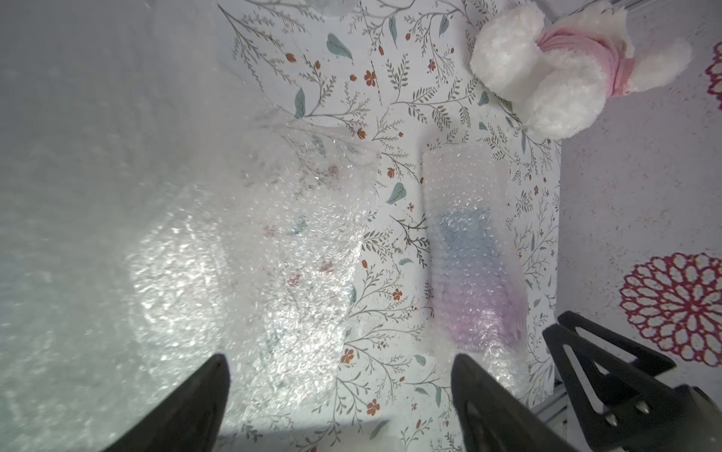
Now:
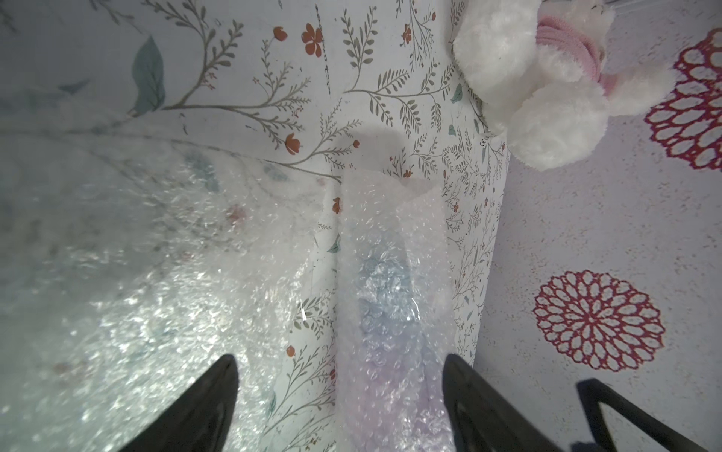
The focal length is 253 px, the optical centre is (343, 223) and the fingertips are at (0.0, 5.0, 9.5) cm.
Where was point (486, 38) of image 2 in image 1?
[491, 55]
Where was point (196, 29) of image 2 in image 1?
[317, 81]
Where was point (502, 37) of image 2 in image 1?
[502, 52]
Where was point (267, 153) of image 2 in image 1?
[348, 138]
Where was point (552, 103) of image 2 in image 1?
[549, 86]
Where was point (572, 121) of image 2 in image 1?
[568, 96]
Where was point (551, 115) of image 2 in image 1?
[550, 95]
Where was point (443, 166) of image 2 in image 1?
[477, 153]
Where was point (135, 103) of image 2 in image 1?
[295, 114]
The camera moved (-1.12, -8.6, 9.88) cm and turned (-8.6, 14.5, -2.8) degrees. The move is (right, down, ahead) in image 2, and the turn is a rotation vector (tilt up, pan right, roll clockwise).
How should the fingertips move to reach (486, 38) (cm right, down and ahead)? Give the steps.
Match in image 1: (491, 55)
Lens distortion: small
Without the rotation = (491, 55) rotated by (8.6, -14.5, 2.8) degrees = (434, 25)
Parallax in x = 434 − 486 = -52 px
Pixels from centre = 434 − 343 = 91 px
Depth = (focal length × move right − pixels from centre × move ahead) ÷ parallax = (253 × (-1.12) − 91 × 9.88) ÷ (-52) = (-283.36 − 899.08) ÷ (-52) = -1182.44 ÷ (-52) = 22.7 cm
Right of the camera ≈ 12.9 cm
Down from the camera ≈ -15.7 cm
From the fingertips = (right, down, depth) − fingertips = (12.9, -15.7, 22.7) − (0.0, 5.0, 9.5) = (12.9, -20.7, 13.2) cm
Between the fingers? no
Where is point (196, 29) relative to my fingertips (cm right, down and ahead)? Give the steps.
Match in image 1: (317, 81)
Lens distortion: small
Without the rotation = (317, 81) rotated by (8.6, -14.5, 2.8) degrees = (252, 12)
Parallax in x = 252 − 196 = 56 px
Pixels from centre = 252 − 343 = -91 px
Depth = (focal length × move right − pixels from centre × move ahead) ÷ parallax = (253 × (-1.12) − (-91) × 9.88) ÷ 56 = (-283.36 − (-899.08)) ÷ 56 = 615.72 ÷ 56 = 11.0 cm
Right of the camera ≈ -6.4 cm
Down from the camera ≈ -7.9 cm
From the fingertips = (right, down, depth) − fingertips = (-6.4, -7.9, 11.0) − (0.0, 5.0, 9.5) = (-6.4, -12.9, 1.5) cm
Between the fingers? no
